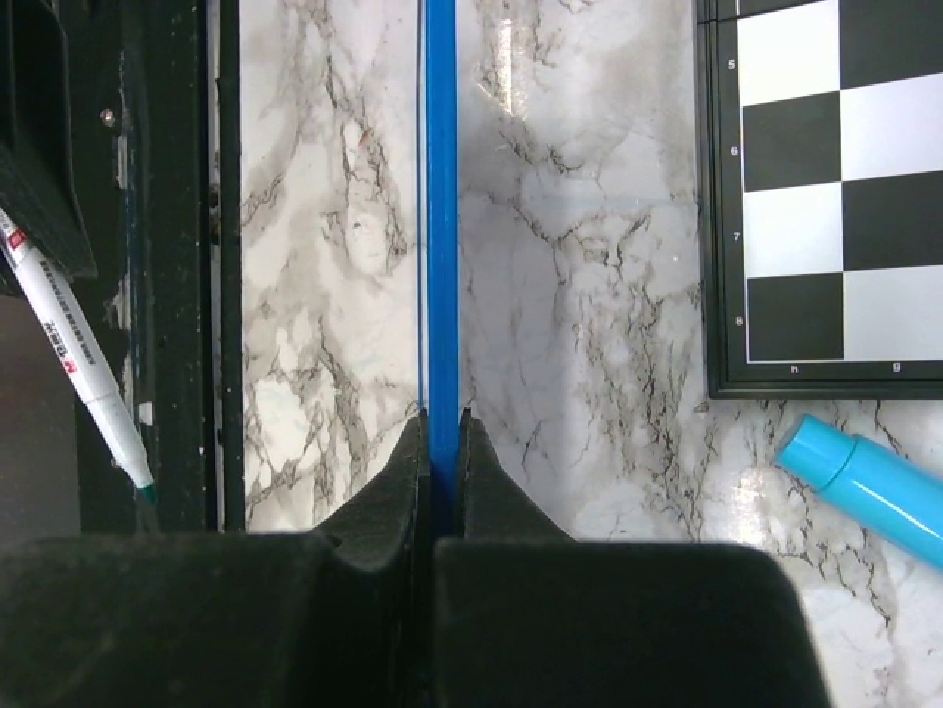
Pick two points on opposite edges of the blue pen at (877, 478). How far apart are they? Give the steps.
Actual span ≈ 2.9 cm
Edge pixels: (855, 519), (892, 454)
Span in the image = √((892 - 855)² + (519 - 454)²) = 75 px
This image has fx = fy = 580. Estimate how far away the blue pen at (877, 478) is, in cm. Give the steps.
Depth = focal length × actual span / span in the image = 580 × 2.9 / 75 = 22.4 cm
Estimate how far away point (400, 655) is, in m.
0.062
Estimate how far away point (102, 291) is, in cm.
40.8
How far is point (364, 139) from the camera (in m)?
0.328
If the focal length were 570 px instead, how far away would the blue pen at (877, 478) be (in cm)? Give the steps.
Depth = focal length × actual span / span in the image = 570 × 2.9 / 75 = 22.0 cm
